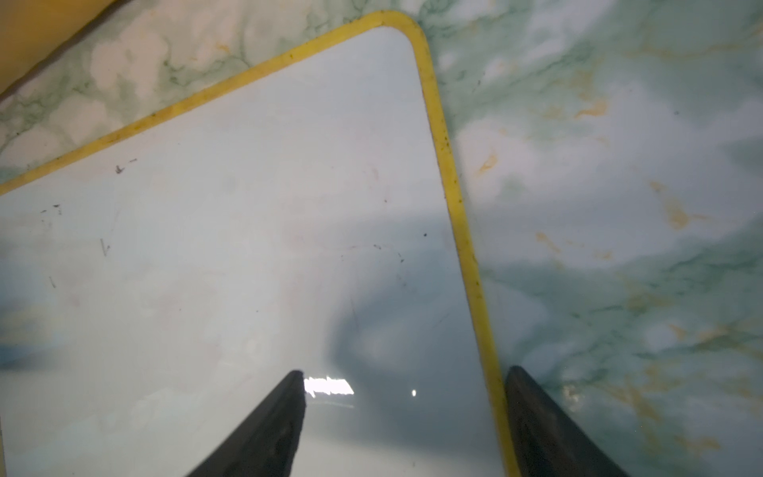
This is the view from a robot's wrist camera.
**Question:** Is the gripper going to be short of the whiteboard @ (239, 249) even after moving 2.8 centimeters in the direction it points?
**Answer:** yep

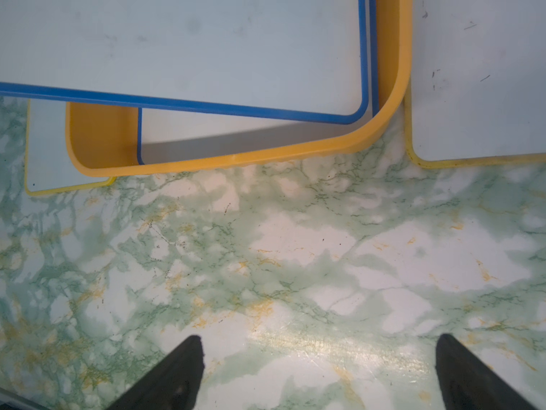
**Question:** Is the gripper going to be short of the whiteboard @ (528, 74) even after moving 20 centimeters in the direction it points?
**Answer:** nope

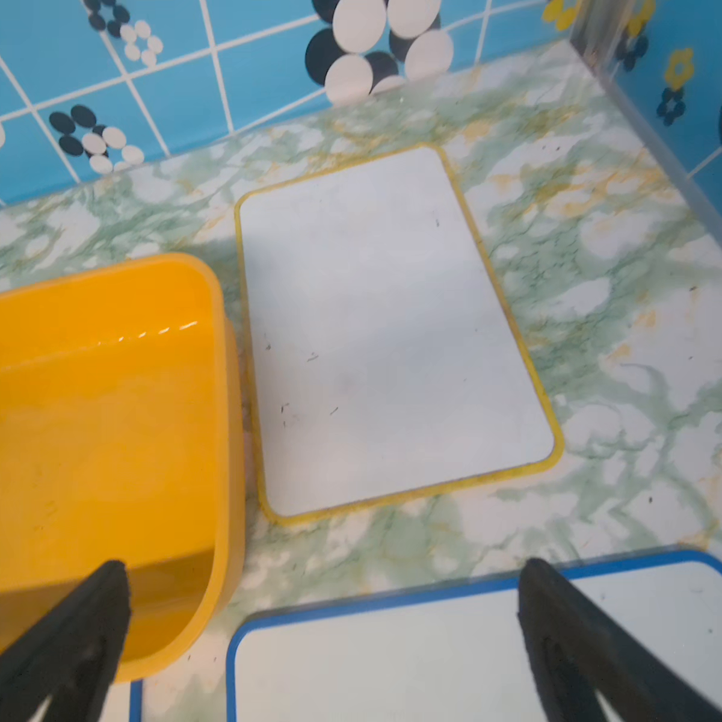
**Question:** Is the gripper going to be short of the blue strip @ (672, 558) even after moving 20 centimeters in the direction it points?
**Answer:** nope

